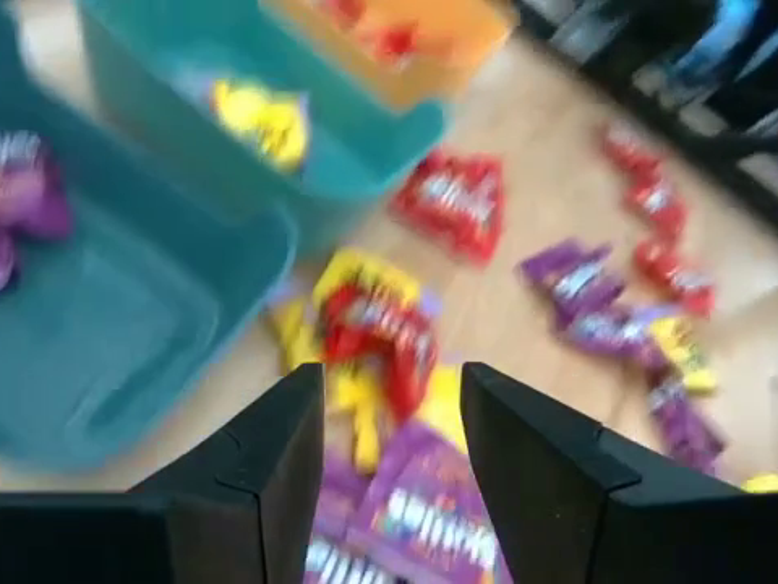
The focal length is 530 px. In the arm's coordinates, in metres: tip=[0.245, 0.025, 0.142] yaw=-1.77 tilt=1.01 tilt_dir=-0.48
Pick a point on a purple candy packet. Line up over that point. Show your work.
Purple candy packet: at (420, 526)
Spot straight below the gripper: (226, 526)
Gap right in the picture ≈ 0.086 m
Gap up in the picture ≈ 0.004 m
Picture right, in the arm's axes = (cos(yaw), sin(yaw)) = (cos(-1.77), sin(-1.77)) = (-0.198, -0.980)
Picture up, in the arm's axes = (-sin(yaw), cos(yaw)) = (0.980, -0.198)
Move = gap right × picture right + gap up × picture up = 0.086 × (-0.198, -0.980) + 0.004 × (0.980, -0.198) = (-0.013, -0.085) m
Target = tip + move = (0.245, 0.025) + (-0.013, -0.085) = (0.232, -0.060) m
Distance to move = √((-0.013)² + (-0.085)²) = 0.086 m
Lined up before the move (within 0.02 m)? 0.086 ≥ 0.02, so no
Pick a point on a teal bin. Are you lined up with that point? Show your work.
Teal bin: at (161, 41)
Spot straight below the gripper: (226, 526)
Gap right in the picture ≈ -0.085 m
Gap up in the picture ≈ 0.294 m
Picture right, in the arm's axes = (cos(yaw), sin(yaw)) = (cos(-1.77), sin(-1.77)) = (-0.198, -0.980)
Picture up, in the arm's axes = (-sin(yaw), cos(yaw)) = (0.980, -0.198)
Move = gap right × picture right + gap up × picture up = -0.085 × (-0.198, -0.980) + 0.294 × (0.980, -0.198) = (0.305, 0.025) m
Target = tip + move = (0.245, 0.025) + (0.305, 0.025) = (0.550, 0.050) m
Distance to move = √(0.305² + 0.025²) = 0.306 m
Lined up (within 0.02 m)? 0.306 ≥ 0.02, so no
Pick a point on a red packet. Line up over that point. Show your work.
Red packet: at (448, 201)
Spot straight below the gripper: (226, 526)
Gap right in the picture ≈ 0.127 m
Gap up in the picture ≈ 0.221 m
Picture right, in the arm's axes = (cos(yaw), sin(yaw)) = (cos(-1.77), sin(-1.77)) = (-0.198, -0.980)
Picture up, in the arm's axes = (-sin(yaw), cos(yaw)) = (0.980, -0.198)
Move = gap right × picture right + gap up × picture up = 0.127 × (-0.198, -0.980) + 0.221 × (0.980, -0.198) = (0.191, -0.168) m
Target = tip + move = (0.245, 0.025) + (0.191, -0.168) = (0.436, -0.143) m
Distance to move = √(0.191² + (-0.168)²) = 0.254 m
Lined up before the move (within 0.02 m)? 0.254 ≥ 0.02, so no
